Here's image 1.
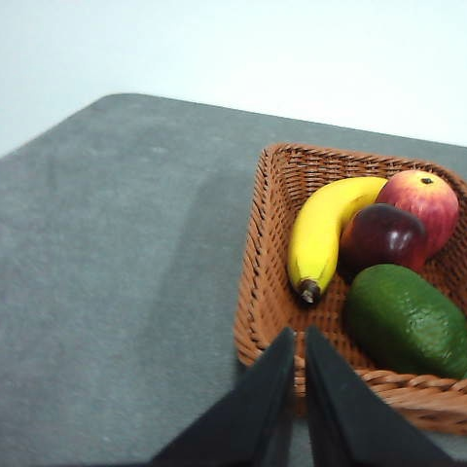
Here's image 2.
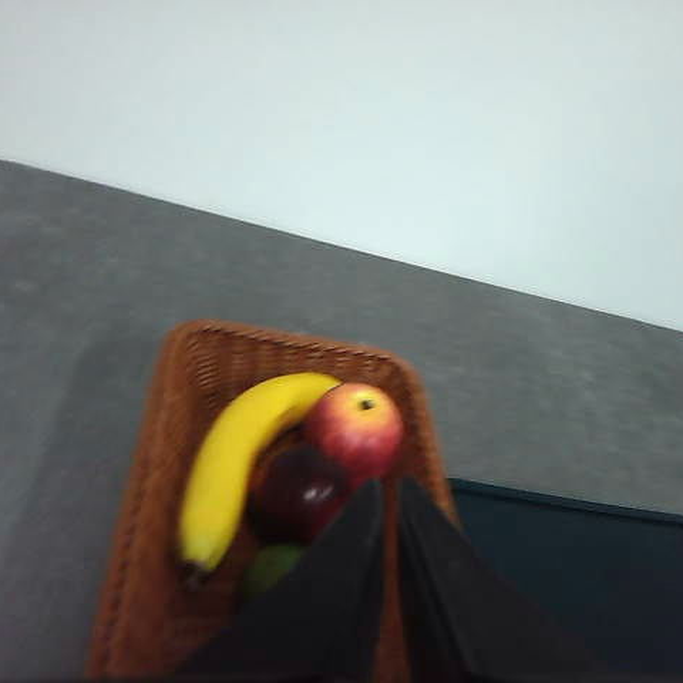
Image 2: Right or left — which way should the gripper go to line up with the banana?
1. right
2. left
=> 2.
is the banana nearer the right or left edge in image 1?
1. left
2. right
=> 2.
